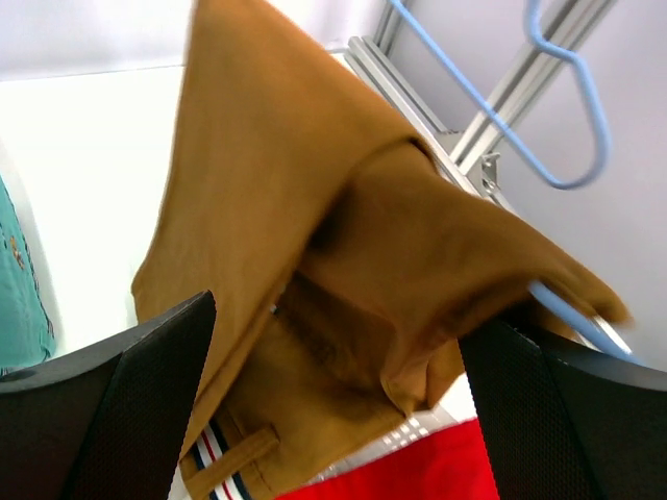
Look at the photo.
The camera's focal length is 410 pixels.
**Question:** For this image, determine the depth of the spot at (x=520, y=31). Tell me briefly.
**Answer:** Close to 21.1 inches.

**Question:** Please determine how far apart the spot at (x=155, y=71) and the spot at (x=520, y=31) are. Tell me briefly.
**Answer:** Around 19.7 inches, point to point.

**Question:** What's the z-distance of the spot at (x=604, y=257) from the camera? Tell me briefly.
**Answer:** Around 21.0 inches.

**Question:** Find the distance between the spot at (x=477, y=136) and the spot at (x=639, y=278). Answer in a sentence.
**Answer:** That's roughly 10.7 inches.

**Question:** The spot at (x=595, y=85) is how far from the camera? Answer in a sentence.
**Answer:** That's 18.9 inches.

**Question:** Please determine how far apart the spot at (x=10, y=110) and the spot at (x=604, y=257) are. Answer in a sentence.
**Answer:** I get 29.8 inches.

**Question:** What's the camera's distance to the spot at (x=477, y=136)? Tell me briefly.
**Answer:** 20.2 inches.

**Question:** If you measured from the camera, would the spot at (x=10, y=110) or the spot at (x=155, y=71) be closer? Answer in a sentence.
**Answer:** The spot at (x=10, y=110) is in front.

